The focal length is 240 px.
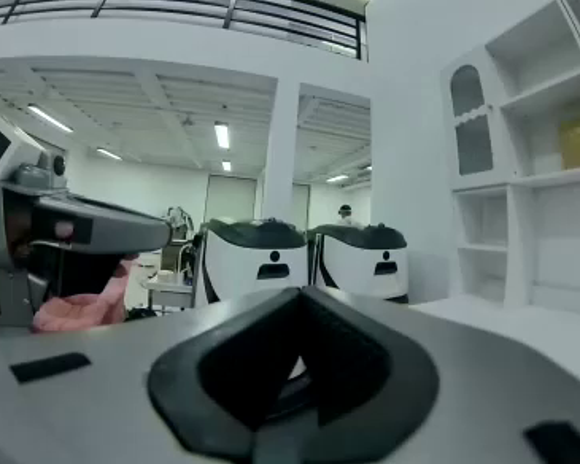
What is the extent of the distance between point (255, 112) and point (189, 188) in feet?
11.62

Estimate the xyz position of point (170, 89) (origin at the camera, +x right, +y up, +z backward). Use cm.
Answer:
(-149.7, 166.5, -241.9)

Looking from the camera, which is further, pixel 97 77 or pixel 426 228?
pixel 97 77

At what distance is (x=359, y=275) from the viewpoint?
130.6 cm

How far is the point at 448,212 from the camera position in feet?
4.14

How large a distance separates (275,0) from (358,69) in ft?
4.17

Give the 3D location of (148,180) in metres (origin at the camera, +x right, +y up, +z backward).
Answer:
(-3.544, 1.152, -5.432)

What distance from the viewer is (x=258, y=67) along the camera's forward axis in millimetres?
1773

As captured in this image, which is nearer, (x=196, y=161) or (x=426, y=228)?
(x=426, y=228)

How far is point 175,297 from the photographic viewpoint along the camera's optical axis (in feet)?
5.74

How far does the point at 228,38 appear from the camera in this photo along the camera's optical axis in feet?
5.50

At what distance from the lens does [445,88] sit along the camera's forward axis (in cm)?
91.2

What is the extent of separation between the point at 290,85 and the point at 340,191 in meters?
4.27

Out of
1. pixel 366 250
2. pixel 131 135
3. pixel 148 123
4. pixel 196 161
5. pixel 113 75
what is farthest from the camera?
pixel 196 161

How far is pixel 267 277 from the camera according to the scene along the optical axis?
3.860ft

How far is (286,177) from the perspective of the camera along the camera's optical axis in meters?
1.93

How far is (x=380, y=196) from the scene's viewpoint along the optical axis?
1.97 meters

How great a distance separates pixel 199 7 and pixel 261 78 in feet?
3.77

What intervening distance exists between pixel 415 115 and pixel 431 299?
1.27m

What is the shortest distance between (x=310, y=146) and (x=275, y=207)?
9.206ft

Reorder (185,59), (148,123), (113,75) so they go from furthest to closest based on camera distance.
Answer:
(148,123)
(113,75)
(185,59)

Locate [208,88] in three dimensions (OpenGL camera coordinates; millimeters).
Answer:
(-980, 1639, -2395)

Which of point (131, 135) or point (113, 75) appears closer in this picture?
point (113, 75)
